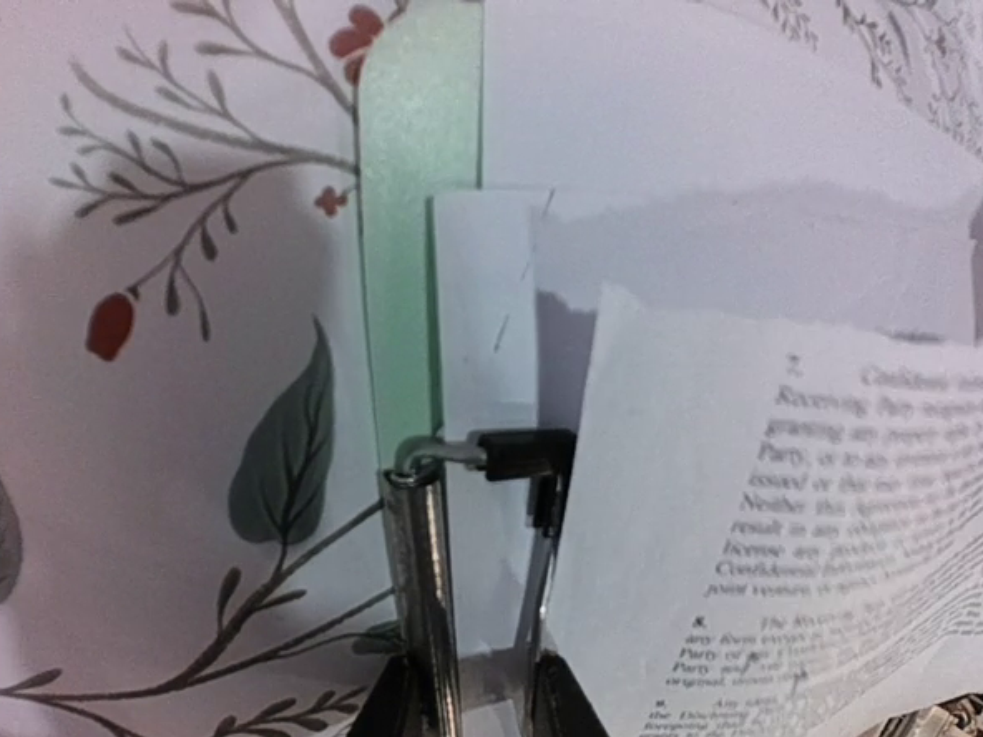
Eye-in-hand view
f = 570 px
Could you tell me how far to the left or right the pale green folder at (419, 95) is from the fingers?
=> Left 0.8 cm
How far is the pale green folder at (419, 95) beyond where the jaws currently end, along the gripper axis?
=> 1.8 cm
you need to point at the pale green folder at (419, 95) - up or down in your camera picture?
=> Up
